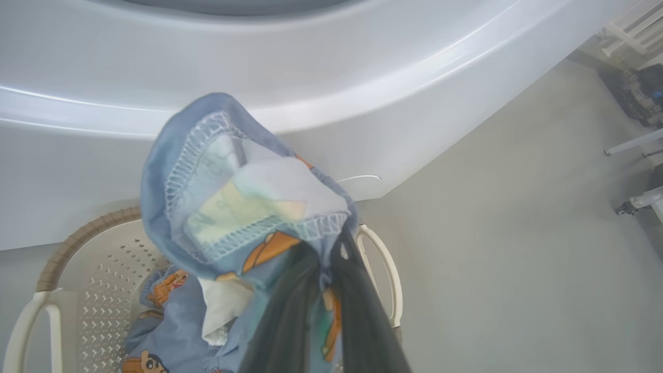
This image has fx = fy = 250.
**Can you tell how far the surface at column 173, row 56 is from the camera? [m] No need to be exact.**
That's 0.14 m.

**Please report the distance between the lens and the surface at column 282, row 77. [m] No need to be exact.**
Its depth is about 0.18 m.

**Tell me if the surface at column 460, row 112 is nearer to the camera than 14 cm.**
No.

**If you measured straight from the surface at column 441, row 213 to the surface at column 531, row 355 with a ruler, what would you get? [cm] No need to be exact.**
roughly 32 cm

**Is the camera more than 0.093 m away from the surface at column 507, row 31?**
Yes.

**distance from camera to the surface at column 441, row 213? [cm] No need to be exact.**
Somewhere near 56 cm.

